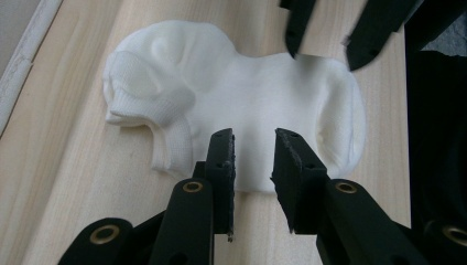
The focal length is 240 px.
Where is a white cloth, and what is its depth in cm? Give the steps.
Position in the image: (185, 87)
Endpoints: (104, 82), (363, 135)
Size in pixels = √((363 - 104)² + (135 - 82)²) = 264 px
Physical size ≈ 16.2 cm
Distance = focal length · physical size / size in pixels = 240 · 16.2 / 264 = 14.7 cm
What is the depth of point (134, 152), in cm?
14.0
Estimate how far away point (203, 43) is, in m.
0.161
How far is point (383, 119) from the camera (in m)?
0.156
